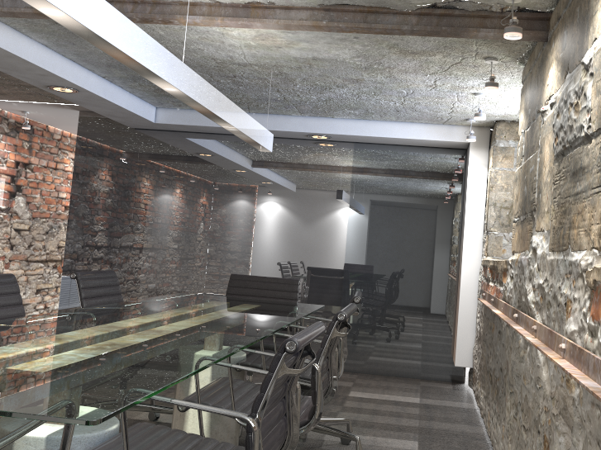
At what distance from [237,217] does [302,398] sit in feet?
12.1

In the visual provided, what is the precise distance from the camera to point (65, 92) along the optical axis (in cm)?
525

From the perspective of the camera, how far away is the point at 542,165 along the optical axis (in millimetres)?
3006

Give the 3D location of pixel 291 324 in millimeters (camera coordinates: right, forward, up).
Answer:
(-42, 3572, -482)

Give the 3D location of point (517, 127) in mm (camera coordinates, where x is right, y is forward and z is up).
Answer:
(1677, 5547, 752)

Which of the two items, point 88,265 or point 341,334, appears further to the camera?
point 88,265

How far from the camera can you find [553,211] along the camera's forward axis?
2671 millimetres

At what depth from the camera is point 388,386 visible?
5.87 m

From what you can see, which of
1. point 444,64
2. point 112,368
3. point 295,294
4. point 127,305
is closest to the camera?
point 112,368

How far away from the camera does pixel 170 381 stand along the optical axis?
1.81 m

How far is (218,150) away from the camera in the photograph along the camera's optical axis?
6698mm

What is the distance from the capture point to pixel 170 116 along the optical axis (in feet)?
20.9

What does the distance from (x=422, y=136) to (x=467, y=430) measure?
2471 millimetres

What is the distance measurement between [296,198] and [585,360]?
15.8 ft

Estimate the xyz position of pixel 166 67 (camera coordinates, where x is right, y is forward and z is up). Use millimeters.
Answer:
(-493, 2719, 583)

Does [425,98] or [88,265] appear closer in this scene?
[425,98]

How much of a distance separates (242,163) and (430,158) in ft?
5.53

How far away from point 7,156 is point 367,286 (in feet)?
10.2

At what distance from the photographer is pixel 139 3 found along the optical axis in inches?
137

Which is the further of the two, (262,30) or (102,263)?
(102,263)

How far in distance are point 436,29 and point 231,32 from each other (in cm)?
117

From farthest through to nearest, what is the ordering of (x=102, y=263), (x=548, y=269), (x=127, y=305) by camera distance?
(x=102, y=263) → (x=127, y=305) → (x=548, y=269)

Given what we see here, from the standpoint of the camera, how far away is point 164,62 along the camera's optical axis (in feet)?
8.85
